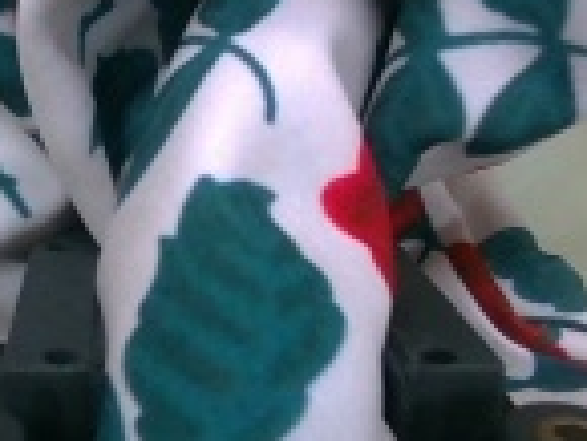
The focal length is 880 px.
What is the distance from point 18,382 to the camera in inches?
2.80

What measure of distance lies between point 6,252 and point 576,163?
8.2 cm

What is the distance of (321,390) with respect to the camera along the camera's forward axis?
0.224 ft

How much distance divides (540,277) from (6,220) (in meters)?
0.065

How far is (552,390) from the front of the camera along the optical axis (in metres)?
0.098

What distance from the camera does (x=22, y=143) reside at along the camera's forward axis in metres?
0.091

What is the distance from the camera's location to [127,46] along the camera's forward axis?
9.4cm

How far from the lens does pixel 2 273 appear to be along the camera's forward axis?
90 millimetres

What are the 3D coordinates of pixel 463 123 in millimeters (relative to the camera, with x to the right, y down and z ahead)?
(14, -9, 81)

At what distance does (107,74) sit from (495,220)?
0.058 metres

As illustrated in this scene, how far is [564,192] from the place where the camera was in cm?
13.1

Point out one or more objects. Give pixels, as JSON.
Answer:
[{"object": "rose-print cloth", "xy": [232, 333]}]

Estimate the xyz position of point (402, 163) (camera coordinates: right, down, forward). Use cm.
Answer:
(1.0, -0.5, 8.5)

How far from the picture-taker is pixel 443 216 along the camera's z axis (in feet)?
0.348
